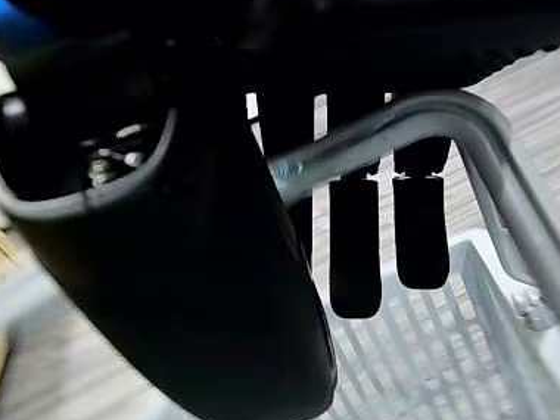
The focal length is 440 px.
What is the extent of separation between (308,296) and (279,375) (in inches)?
0.56

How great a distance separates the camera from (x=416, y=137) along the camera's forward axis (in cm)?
8.9

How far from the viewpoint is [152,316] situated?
0.212ft

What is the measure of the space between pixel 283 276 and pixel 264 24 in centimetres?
3.5

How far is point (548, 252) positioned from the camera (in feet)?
0.308

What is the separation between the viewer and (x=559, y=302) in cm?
9.9

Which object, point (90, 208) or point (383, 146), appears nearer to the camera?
point (90, 208)

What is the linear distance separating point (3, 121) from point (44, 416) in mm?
1547

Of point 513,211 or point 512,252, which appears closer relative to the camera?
point 513,211

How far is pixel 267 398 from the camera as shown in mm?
78

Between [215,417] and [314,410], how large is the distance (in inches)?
0.75

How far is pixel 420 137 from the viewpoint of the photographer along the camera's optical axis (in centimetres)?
8.9

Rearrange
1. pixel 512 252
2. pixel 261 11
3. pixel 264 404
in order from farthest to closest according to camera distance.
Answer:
pixel 512 252 > pixel 264 404 > pixel 261 11

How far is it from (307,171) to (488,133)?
0.124 ft

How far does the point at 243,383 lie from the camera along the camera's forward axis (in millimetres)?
75

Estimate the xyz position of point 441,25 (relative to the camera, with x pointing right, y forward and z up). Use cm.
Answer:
(2.2, 6.0, 2.5)

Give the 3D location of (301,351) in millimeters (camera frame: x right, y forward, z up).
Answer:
(4, 75, -24)

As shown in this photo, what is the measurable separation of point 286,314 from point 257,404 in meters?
0.021

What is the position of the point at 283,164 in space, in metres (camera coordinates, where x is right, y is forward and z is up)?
(0.001, 0.092, 0.009)

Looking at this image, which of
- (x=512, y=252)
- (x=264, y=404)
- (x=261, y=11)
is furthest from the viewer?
(x=512, y=252)

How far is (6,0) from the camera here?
5.9 cm

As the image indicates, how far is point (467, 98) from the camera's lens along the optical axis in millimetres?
87

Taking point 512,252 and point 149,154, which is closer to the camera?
point 149,154
